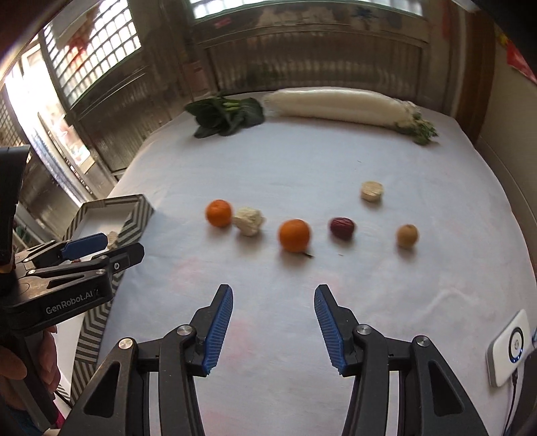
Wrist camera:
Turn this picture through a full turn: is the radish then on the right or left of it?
right

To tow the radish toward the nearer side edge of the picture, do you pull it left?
no

